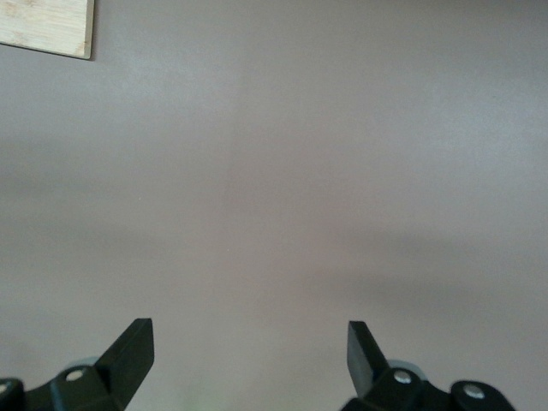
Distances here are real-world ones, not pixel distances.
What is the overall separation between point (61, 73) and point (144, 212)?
25.0cm

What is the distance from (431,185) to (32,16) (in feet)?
2.160

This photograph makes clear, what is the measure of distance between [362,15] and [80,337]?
72.6 centimetres

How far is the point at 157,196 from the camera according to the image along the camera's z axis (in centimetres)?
54.7

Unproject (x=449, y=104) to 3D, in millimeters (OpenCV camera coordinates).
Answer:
(263, -157, 501)

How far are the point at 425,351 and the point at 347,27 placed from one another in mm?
556

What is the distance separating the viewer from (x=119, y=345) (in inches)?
4.86

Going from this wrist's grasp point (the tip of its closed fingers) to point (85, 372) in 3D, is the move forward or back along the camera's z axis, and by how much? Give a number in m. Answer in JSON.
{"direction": "back", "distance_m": 0.058}

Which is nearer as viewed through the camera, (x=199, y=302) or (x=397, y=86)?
(x=397, y=86)

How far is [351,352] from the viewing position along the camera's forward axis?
143 millimetres

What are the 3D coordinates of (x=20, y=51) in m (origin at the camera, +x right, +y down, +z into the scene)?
(-0.394, -0.239, 0.508)

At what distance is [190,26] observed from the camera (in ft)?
1.613

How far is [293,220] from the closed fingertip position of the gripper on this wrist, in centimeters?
38.7

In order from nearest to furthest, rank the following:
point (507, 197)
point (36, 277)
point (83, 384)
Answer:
point (83, 384) → point (507, 197) → point (36, 277)

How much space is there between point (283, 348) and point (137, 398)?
303 mm

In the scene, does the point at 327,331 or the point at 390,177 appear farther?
the point at 327,331

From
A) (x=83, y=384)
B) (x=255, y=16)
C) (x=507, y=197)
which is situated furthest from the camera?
(x=507, y=197)

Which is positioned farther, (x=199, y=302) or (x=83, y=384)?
(x=199, y=302)

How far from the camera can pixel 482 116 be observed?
0.502 m

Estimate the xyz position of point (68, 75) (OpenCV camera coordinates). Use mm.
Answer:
(-325, -205, 512)

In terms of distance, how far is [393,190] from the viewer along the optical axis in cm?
53.1

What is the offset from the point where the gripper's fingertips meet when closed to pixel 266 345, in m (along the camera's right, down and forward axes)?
(-0.006, 0.190, 0.432)

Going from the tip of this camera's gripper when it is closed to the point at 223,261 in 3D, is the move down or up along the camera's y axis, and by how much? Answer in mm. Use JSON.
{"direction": "down", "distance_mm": 34}

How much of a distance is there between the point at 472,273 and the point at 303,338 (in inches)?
12.18

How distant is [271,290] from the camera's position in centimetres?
57.4

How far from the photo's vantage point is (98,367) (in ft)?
0.373

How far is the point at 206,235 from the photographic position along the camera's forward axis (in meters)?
0.558
